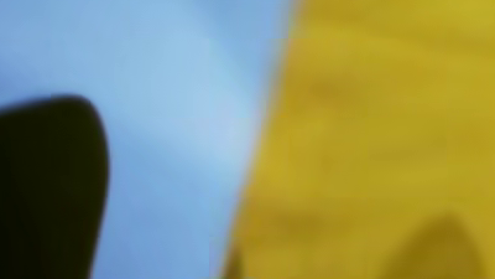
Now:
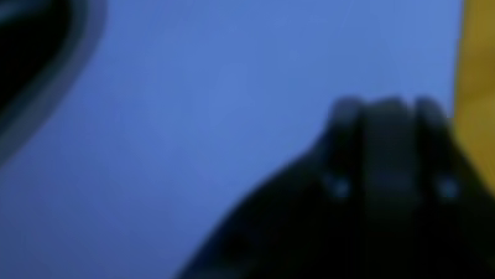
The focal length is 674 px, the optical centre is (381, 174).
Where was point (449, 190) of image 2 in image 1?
on the gripper
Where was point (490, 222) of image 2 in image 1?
on the gripper
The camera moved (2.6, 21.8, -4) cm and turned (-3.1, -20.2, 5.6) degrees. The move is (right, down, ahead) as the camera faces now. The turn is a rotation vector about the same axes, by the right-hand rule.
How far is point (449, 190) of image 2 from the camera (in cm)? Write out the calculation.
In image 1: it moves with the camera, so can't triangulate
Depth by eye ≈ 9.5 cm
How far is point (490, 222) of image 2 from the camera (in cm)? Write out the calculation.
In image 1: it moves with the camera, so can't triangulate
Depth by eye ≈ 8.9 cm
